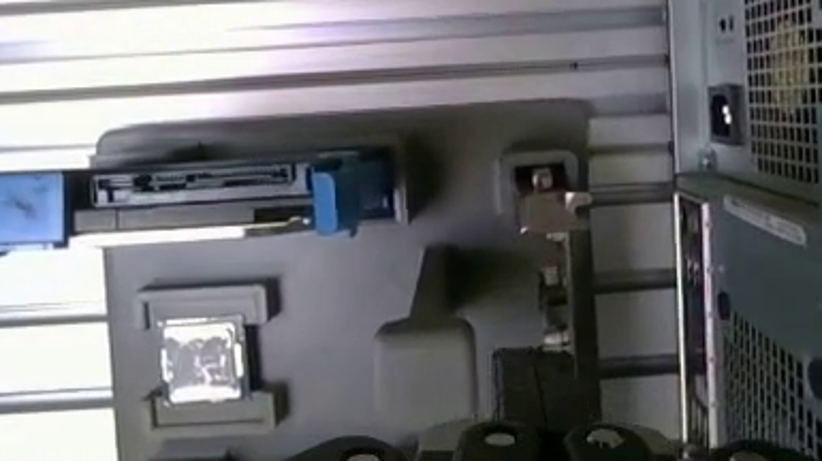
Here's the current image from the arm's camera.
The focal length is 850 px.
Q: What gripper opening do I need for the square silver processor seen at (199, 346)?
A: 36 millimetres
